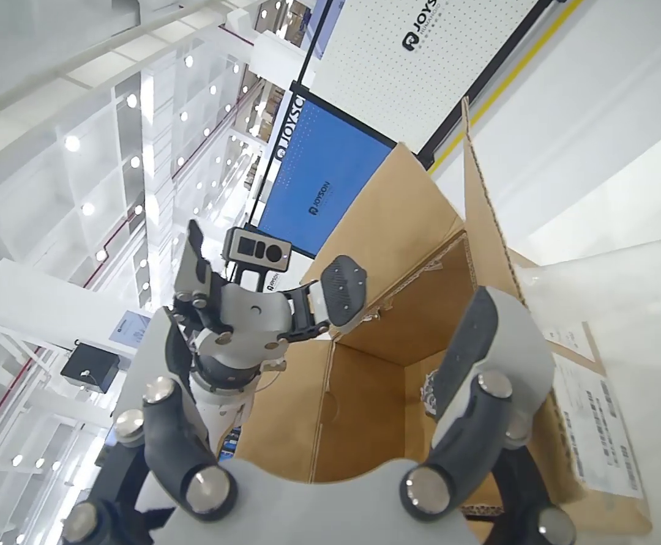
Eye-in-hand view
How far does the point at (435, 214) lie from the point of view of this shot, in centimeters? Looks like 30.4 centimeters.
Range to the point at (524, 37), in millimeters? It's 1753 millimeters away.
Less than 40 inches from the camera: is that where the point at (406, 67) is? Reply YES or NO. NO
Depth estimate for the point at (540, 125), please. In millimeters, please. Around 1384 millimeters.
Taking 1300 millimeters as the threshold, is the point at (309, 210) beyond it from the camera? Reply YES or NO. YES
